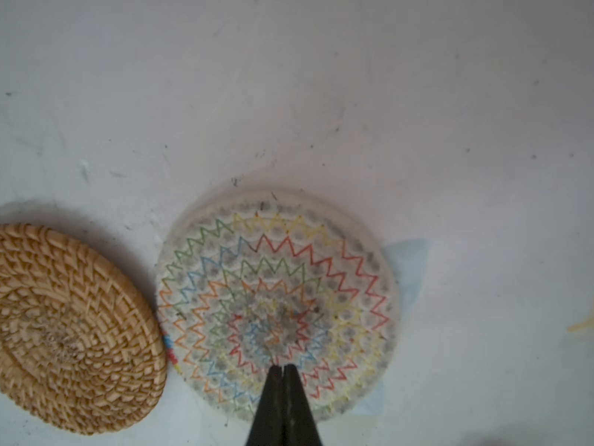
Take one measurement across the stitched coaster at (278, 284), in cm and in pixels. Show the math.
True size ≈ 10.2 cm
Opposite edges: (158, 305), (398, 306)
Apparent size = √((398 - 158)² + (306 - 305)²) = 240 px
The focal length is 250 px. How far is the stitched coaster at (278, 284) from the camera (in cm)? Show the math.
Distance = focal length · true size / apparent size = 250 · 10.2 / 240 = 10.6 cm
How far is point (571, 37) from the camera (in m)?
0.075
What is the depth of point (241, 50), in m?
0.082
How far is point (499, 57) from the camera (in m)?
0.078
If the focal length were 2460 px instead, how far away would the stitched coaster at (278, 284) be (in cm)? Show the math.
Distance = focal length · true size / apparent size = 2460 · 10.2 / 240 = 104.5 cm
